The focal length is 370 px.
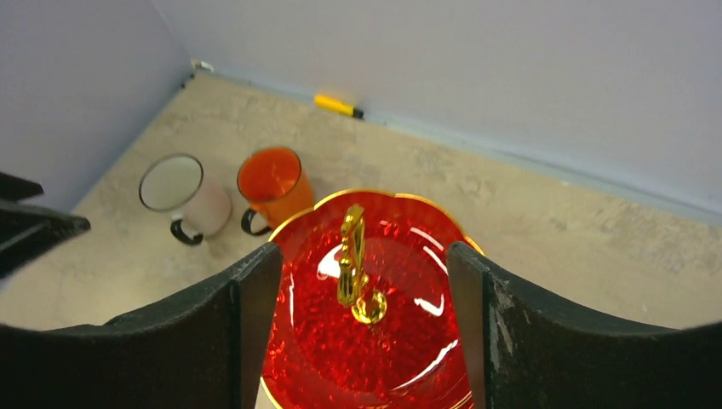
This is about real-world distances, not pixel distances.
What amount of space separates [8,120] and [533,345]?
72.6cm

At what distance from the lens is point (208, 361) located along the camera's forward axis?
0.288 ft

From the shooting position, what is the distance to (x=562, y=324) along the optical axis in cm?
7.2

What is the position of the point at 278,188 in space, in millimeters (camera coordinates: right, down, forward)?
(-134, -33, 554)

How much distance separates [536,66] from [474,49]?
77 mm

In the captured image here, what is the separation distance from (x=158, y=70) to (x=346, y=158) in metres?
0.43

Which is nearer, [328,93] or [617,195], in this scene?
[617,195]

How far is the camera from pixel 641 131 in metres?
0.45

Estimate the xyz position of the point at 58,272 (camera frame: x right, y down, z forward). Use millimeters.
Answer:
(-467, 93, 550)

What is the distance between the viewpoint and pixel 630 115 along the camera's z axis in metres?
0.44

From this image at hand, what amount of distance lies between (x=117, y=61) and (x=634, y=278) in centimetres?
85.6

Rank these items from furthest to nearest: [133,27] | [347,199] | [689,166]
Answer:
[133,27] > [689,166] > [347,199]

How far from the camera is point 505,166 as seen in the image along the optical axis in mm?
549

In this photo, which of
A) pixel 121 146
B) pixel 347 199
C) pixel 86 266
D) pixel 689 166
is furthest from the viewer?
pixel 121 146

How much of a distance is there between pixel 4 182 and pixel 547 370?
1.545ft

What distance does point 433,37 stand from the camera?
0.47 metres

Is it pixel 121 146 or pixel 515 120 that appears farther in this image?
pixel 121 146

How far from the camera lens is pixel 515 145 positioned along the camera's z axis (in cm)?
55.9

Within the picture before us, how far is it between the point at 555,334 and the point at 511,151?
1.765ft

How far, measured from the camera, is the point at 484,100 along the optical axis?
51.9 centimetres

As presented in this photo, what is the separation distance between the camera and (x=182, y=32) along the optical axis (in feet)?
2.27

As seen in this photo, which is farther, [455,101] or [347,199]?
[455,101]

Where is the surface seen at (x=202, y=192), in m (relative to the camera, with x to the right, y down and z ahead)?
(-0.216, -0.024, 0.481)
